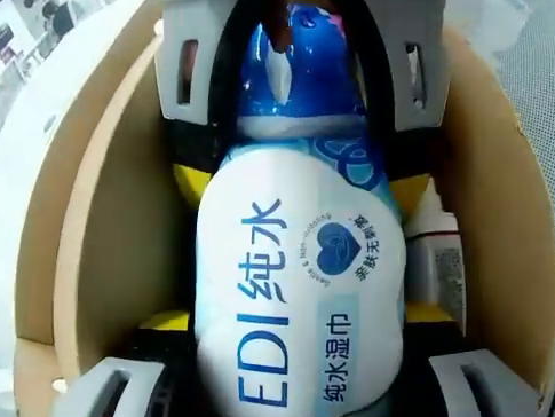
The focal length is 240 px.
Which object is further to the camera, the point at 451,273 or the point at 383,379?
the point at 451,273

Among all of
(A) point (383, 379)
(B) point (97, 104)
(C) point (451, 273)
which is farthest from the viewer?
(B) point (97, 104)

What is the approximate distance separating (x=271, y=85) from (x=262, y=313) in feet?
0.339

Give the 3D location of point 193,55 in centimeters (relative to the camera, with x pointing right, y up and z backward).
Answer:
(-3.2, 5.6, -7.4)

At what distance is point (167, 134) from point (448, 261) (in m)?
0.149

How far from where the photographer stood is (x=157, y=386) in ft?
0.158

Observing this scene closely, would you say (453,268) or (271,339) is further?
(453,268)

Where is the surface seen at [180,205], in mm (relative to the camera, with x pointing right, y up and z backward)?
(-49, 1, -114)

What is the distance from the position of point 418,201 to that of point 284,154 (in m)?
0.072

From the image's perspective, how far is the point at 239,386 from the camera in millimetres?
69

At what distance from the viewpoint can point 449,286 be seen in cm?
9.3

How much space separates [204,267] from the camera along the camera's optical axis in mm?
89

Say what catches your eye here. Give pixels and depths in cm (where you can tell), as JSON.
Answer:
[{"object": "open shoe box", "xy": [73, 257]}, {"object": "wet-wipe pack", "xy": [301, 313], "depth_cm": 7.5}, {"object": "white bottle", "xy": [434, 210], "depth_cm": 11.0}]

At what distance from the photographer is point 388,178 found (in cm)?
9.5

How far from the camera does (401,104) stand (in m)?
0.073

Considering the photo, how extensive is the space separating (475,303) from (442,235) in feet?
0.134

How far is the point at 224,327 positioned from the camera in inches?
3.05

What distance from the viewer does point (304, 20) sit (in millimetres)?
139
